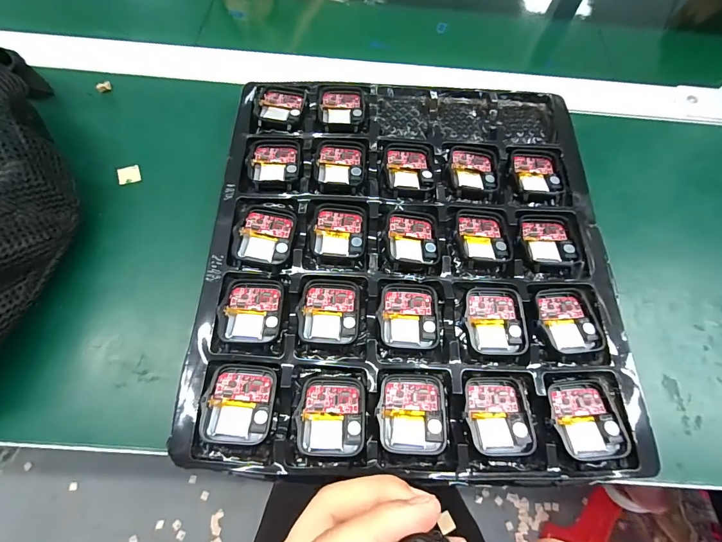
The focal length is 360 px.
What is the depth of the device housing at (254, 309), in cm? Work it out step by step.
Edges: (218, 314), (281, 313)
Actual span ≈ 3.9 cm
Span in the image = sqrt((281 - 218)^2 + (314 - 313)^2) = 63 px
Depth = focal length * actual span / span in the image = 360 * 3.9 / 63 = 22.3 cm
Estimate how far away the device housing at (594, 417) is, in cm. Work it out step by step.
Edges: (567, 382), (605, 460)
Actual span ≈ 5.0 cm
Span in the image = sqrt((605 - 567)^2 + (460 - 382)^2) = 87 px
Depth = focal length * actual span / span in the image = 360 * 5.0 / 87 = 20.7 cm
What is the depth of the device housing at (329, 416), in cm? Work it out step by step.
Edges: (329, 377), (329, 457)
Actual span ≈ 4.5 cm
Span in the image = 457 - 377 = 80 px
Depth = focal length * actual span / span in the image = 360 * 4.5 / 80 = 20.2 cm
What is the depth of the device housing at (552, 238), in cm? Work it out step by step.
Edges: (523, 244), (575, 244)
Actual span ≈ 3.7 cm
Span in the image = 575 - 523 = 52 px
Depth = focal length * actual span / span in the image = 360 * 3.7 / 52 = 25.6 cm
